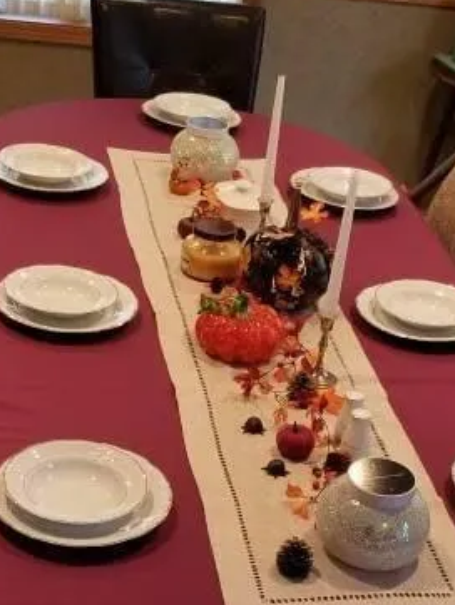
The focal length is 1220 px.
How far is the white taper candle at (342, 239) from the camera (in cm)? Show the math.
Edges: (351, 171), (326, 323)
Real span ≈ 22.9 cm
Span in pixels = √((351 − 326)² + (323 − 171)²) = 154 px
Distance = focal length × real span ÷ span in pixels = 1220 × 22.9 ÷ 154 = 181.4 cm
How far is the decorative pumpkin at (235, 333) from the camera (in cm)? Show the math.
Edges: (194, 329), (287, 330)
Real span ≈ 14.8 cm
Span in pixels = √((287 − 194)² + (330 − 329)²) = 93 px
Distance = focal length × real span ÷ span in pixels = 1220 × 14.8 ÷ 93 = 194.2 cm
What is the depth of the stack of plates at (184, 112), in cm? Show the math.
Edges: (141, 113), (239, 113)
Real span ≈ 23.9 cm
Span in pixels = 239 − 141 = 98 px
Distance = focal length × real span ÷ span in pixels = 1220 × 23.9 ÷ 98 = 297.5 cm
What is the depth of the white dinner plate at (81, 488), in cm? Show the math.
Edges: (2, 488), (148, 488)
Real span ≈ 18.9 cm
Span in pixels = 148 − 2 = 146 px
Distance = focal length × real span ÷ span in pixels = 1220 × 18.9 ÷ 146 = 157.9 cm
